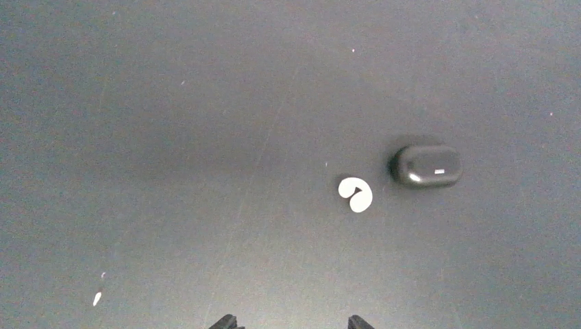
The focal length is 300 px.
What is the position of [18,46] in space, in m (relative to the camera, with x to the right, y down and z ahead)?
(-0.192, -0.084, 0.206)

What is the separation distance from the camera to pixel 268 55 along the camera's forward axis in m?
0.25

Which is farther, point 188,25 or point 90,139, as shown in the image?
point 188,25

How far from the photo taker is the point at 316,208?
23.5 cm

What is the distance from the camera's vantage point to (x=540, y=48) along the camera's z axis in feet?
1.16

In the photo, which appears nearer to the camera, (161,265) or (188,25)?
(161,265)

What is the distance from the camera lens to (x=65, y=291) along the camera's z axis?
0.18 metres

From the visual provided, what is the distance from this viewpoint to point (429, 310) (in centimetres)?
24.0

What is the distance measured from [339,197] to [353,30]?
0.16 metres

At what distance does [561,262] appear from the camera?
0.940ft

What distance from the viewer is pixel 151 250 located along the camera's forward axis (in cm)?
19.9

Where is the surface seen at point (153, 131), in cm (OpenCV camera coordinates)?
(-10.1, -2.6, 21.6)

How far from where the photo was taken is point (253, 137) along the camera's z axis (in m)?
0.23

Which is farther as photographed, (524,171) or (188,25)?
(524,171)

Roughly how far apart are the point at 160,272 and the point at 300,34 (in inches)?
8.77

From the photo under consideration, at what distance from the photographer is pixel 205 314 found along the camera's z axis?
19.9 cm

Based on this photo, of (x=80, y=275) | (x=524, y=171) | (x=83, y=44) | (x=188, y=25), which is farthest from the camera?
(x=524, y=171)

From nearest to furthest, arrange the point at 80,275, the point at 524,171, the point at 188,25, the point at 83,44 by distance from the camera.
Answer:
the point at 80,275 → the point at 83,44 → the point at 188,25 → the point at 524,171

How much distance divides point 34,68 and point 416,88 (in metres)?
0.31

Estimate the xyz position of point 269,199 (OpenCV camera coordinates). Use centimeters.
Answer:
(-1.8, 2.5, 22.7)

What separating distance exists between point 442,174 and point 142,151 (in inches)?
9.21

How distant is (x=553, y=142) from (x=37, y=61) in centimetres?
48.0

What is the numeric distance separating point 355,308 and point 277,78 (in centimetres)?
19.4
